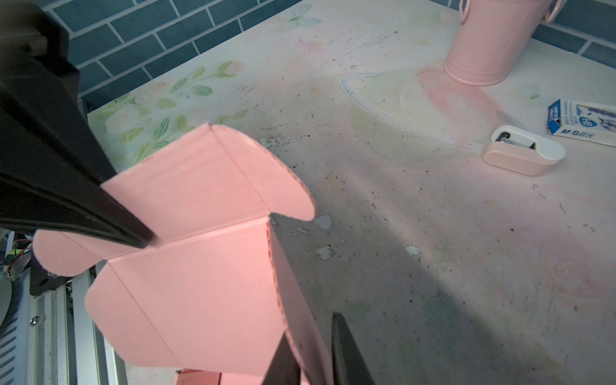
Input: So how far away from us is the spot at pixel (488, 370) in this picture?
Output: 7.2 inches
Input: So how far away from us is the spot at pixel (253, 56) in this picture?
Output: 18.2 inches
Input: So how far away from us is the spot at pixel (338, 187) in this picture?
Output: 11.2 inches
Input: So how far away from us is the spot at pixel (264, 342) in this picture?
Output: 5.1 inches
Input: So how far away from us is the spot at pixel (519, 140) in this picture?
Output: 10.1 inches
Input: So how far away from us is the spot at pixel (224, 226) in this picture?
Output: 4.0 inches
